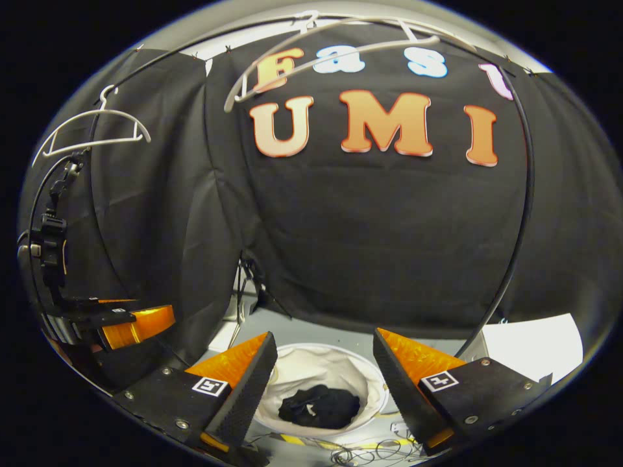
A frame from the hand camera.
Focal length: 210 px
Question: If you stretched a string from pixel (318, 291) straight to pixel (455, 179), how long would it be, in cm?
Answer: Looks like 93.3 centimetres.

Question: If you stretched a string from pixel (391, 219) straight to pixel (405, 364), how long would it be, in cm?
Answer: Looks like 82.3 centimetres.

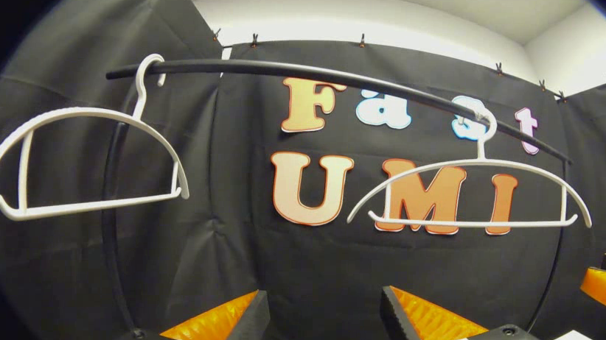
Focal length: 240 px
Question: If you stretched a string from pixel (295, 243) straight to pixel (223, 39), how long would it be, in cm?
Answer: Looks like 139.4 centimetres.

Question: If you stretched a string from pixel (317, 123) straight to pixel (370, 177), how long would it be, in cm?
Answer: Looks like 34.3 centimetres.

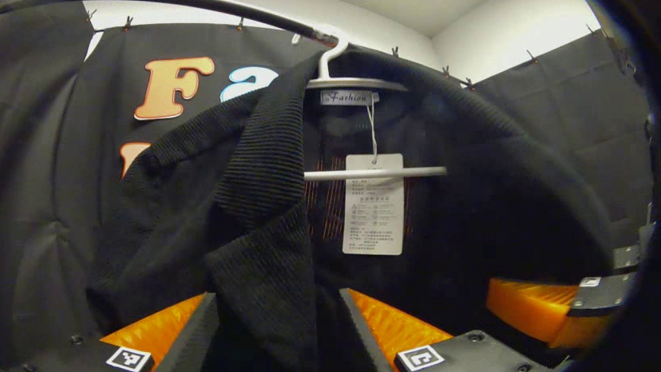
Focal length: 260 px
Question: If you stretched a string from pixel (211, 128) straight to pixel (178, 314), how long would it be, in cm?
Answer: Looks like 18.3 centimetres.

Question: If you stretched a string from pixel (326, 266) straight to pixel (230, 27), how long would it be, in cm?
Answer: Looks like 119.7 centimetres.

